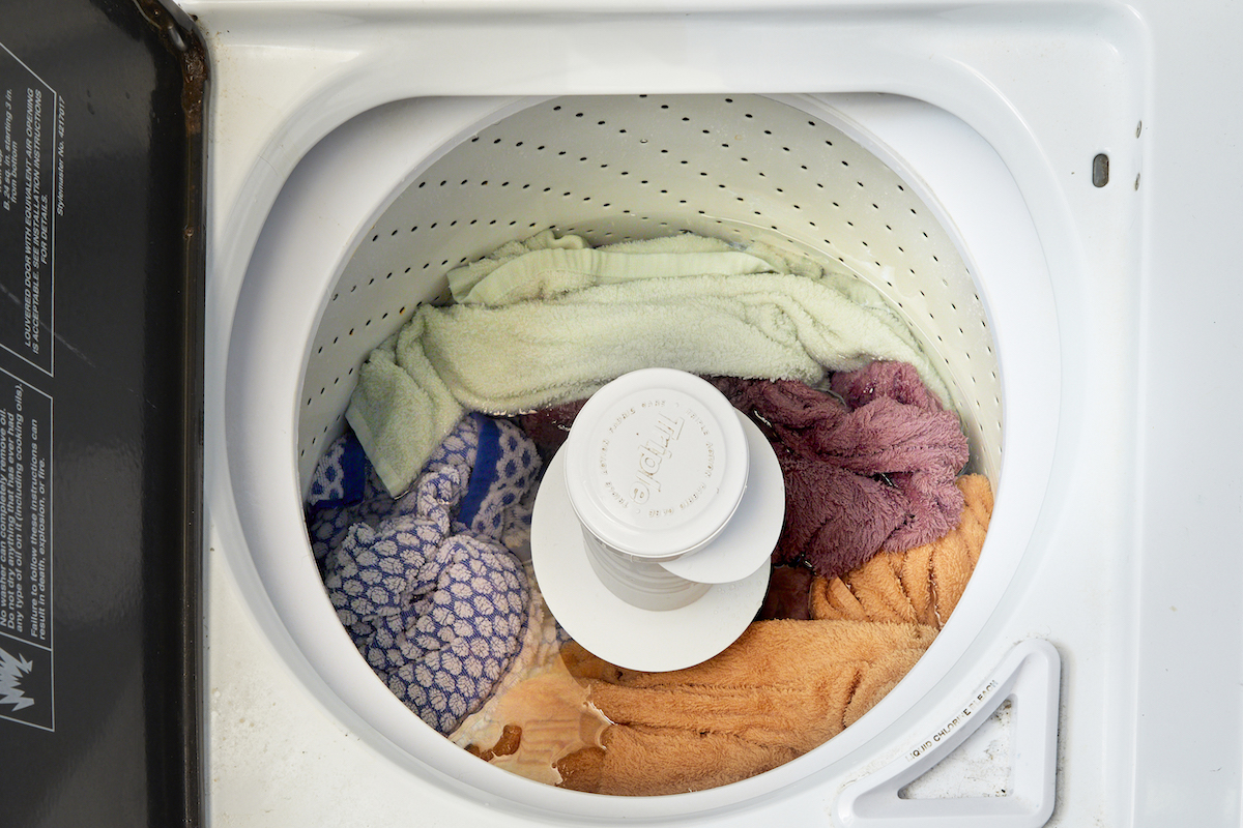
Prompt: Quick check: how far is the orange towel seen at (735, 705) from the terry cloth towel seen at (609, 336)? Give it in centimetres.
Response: 30.8

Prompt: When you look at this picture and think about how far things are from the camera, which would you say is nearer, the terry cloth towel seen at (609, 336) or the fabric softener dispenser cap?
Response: fabric softener dispenser cap

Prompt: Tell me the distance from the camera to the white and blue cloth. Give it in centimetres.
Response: 87.2

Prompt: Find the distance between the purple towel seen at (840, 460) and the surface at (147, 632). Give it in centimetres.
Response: 53.7

